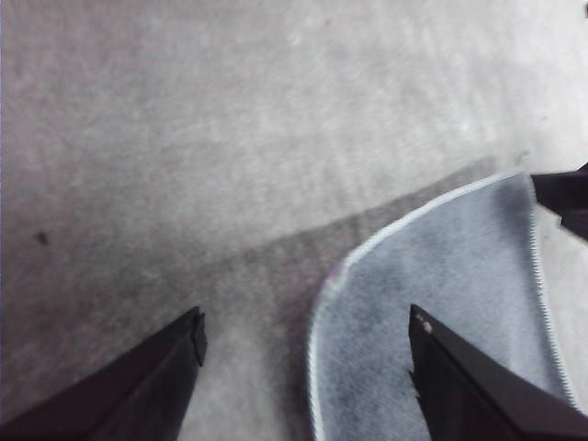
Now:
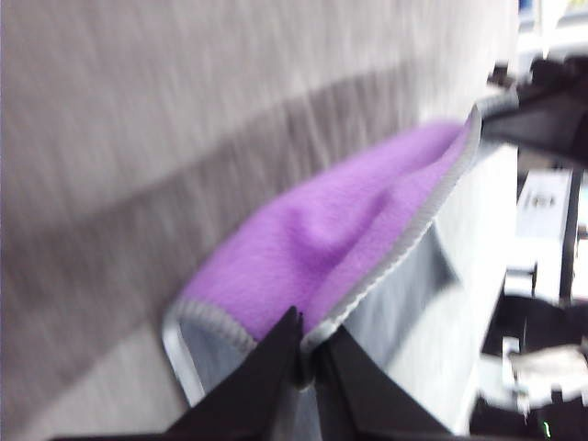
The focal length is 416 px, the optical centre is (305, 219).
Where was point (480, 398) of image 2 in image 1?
out of view
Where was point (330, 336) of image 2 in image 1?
on the gripper
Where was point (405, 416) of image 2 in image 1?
on the gripper
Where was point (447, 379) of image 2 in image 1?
out of view
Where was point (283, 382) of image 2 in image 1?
on the gripper
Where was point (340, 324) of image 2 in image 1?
on the gripper
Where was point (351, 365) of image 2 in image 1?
on the gripper
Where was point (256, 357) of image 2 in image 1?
on the gripper
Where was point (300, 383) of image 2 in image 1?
on the gripper
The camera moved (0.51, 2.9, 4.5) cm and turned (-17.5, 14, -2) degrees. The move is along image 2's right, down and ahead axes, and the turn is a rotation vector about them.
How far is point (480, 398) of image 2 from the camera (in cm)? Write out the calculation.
Match in image 1: out of view, so can't triangulate
Depth by eye ≈ 53.8 cm
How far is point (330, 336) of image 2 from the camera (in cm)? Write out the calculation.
Match in image 1: it moves with the camera, so can't triangulate
Depth by eye ≈ 10.4 cm
